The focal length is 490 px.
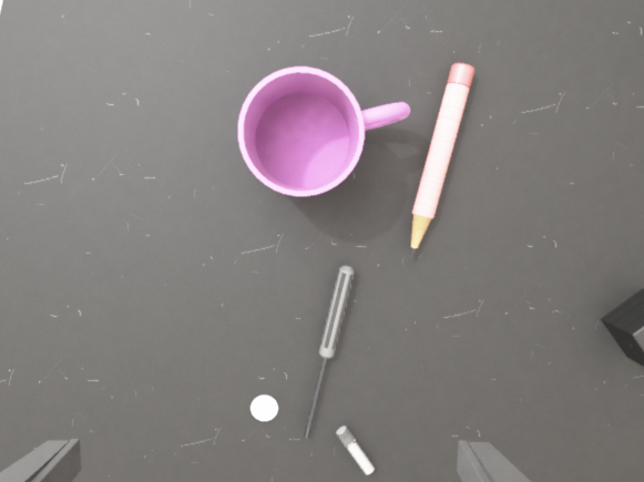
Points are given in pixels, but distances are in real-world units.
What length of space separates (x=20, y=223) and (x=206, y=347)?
0.172 metres

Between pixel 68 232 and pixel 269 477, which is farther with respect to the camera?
pixel 269 477

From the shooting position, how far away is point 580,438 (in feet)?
1.366

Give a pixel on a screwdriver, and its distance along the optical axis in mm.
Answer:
(331, 329), 383 mm

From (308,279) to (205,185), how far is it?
0.109 metres

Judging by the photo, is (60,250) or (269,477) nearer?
(60,250)

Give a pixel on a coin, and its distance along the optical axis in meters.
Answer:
(264, 408), 0.401 meters

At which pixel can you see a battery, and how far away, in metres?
(355, 450), 0.400 metres

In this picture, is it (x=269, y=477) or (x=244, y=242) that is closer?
(x=244, y=242)

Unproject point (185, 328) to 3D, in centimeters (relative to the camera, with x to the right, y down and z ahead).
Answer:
(-11.0, 7.1, 39.2)

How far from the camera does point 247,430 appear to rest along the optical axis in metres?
0.405

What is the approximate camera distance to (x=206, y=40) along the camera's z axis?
0.363 meters

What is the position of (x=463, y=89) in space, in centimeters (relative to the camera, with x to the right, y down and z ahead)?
(10.4, -11.1, 35.8)

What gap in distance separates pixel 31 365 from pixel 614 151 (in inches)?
19.51

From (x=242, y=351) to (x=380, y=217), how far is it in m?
0.156

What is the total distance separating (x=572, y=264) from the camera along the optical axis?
0.395 meters

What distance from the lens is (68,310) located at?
15.23 inches

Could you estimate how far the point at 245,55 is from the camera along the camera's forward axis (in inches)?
14.38

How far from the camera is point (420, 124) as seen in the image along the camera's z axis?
14.81 inches

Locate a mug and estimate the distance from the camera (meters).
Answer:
[306,130], 0.370 meters

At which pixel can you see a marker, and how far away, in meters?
(440, 150), 0.363 meters

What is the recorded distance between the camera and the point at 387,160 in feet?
1.243
